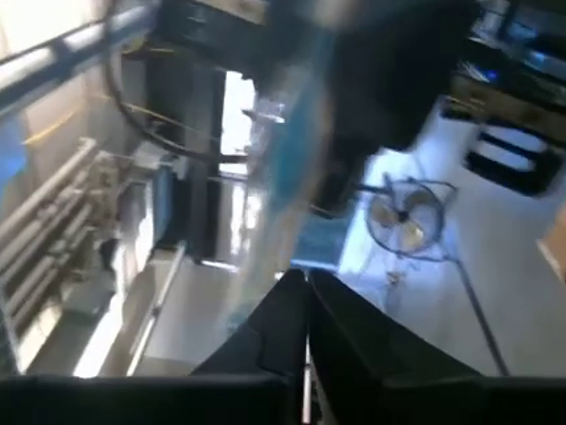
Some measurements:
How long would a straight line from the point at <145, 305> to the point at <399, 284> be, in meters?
2.53

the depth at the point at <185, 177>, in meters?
4.67

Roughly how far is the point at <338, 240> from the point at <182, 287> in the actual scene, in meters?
1.76

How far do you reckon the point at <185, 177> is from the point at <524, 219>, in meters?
3.38

